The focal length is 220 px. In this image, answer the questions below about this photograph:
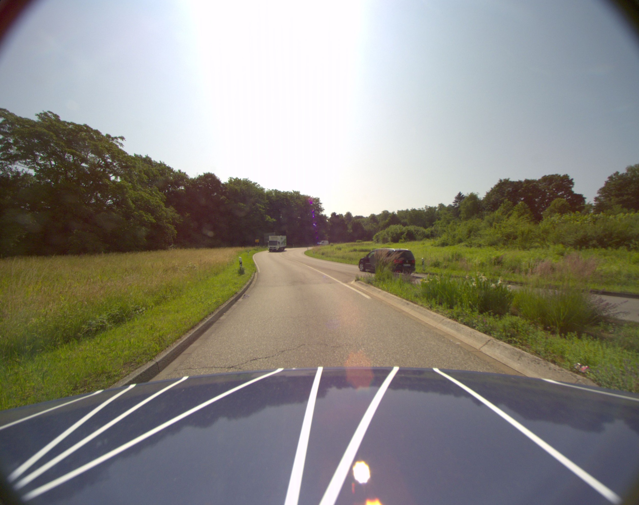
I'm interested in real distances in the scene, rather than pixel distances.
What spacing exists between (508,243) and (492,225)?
6426 millimetres

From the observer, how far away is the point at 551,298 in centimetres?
389

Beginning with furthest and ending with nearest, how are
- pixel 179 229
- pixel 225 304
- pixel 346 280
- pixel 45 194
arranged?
pixel 179 229, pixel 45 194, pixel 346 280, pixel 225 304

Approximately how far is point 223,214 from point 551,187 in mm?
99021

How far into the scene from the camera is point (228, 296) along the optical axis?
24.1ft

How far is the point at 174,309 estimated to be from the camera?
6.19 m

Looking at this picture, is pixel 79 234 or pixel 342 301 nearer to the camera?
pixel 342 301

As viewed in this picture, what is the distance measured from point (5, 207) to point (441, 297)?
45.6 meters

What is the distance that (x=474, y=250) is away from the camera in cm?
2095

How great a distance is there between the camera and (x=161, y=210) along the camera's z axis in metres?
42.1

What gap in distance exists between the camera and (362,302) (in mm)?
6938

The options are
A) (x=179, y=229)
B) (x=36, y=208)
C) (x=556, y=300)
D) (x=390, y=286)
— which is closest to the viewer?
(x=556, y=300)

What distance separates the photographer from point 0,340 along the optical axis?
3.26 m

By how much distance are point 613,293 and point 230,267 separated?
19672 millimetres

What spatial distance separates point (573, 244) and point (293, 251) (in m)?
43.0

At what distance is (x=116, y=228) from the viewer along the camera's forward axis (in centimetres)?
3754

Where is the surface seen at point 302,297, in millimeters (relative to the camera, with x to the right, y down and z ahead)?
(-629, 1502, 7840)

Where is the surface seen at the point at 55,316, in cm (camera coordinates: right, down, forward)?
(-422, 97, 357)

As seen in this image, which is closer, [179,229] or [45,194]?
[45,194]

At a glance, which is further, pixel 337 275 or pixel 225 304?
pixel 337 275

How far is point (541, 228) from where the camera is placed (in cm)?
2199

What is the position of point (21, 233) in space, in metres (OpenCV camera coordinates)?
(-33.47, -2.37, 25.12)

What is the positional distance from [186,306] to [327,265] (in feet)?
51.1
